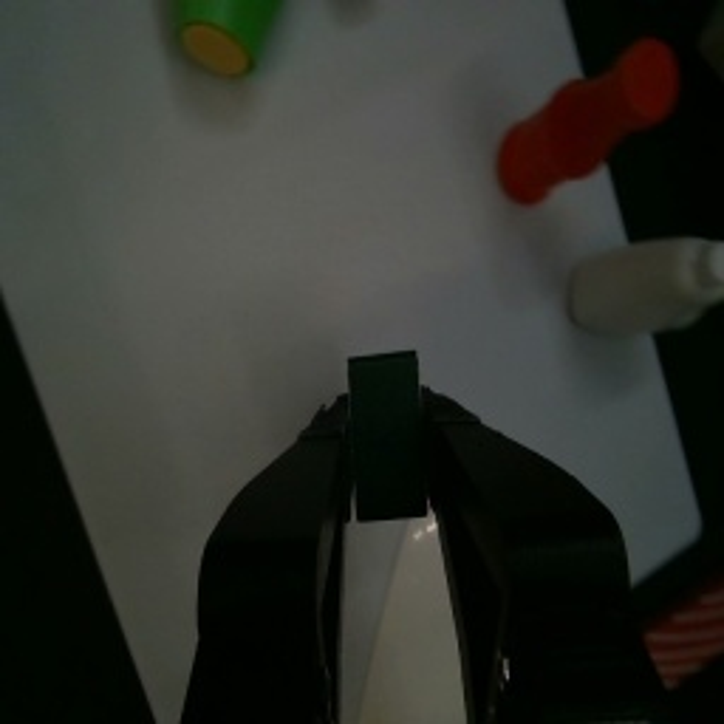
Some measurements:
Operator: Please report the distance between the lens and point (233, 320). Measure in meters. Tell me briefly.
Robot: I'd estimate 0.189 m.
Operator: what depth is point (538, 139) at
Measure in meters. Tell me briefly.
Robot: Roughly 0.188 m.
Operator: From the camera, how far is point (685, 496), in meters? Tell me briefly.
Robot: Depth: 0.235 m.
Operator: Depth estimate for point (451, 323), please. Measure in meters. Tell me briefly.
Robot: Maybe 0.210 m.
